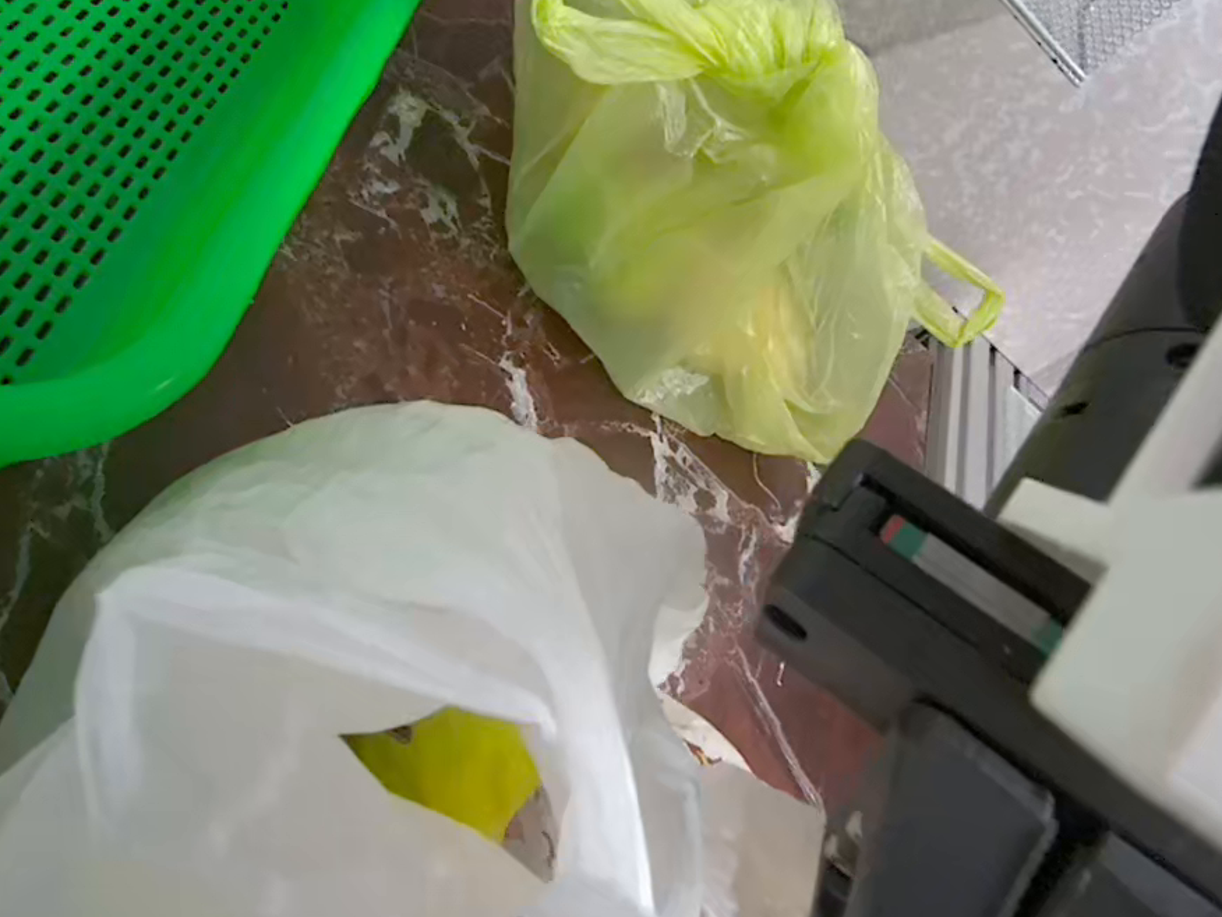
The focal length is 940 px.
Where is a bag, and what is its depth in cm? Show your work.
Pixel: (714, 212)
Opposite edges: (540, 296), (876, 100)
Apparent span = sqrt((876 - 540)**2 + (296 - 100)**2) = 389 px
Real span ~ 17.5 cm
Distance from the camera = focal length * real span / apparent span = 940 * 17.5 / 389 = 42.3 cm
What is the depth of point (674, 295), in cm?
44.6
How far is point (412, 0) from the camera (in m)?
0.36
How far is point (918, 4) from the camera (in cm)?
62.2
